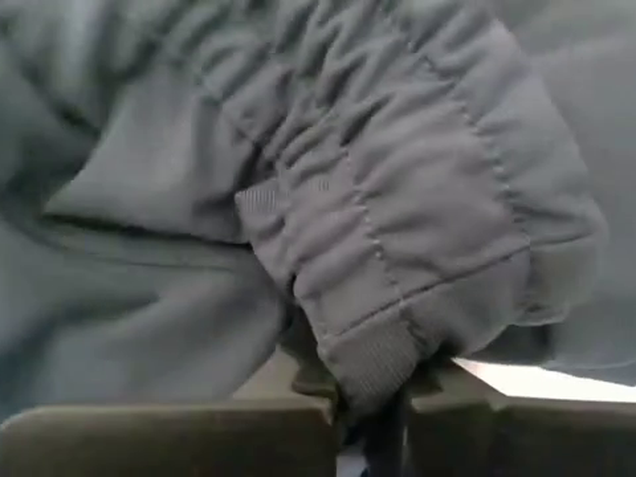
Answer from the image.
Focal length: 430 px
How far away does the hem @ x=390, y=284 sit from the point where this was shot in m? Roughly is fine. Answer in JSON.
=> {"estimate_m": 0.08}
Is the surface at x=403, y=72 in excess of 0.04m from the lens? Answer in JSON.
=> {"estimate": true}
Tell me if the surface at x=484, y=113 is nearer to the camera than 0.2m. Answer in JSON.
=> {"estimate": true}
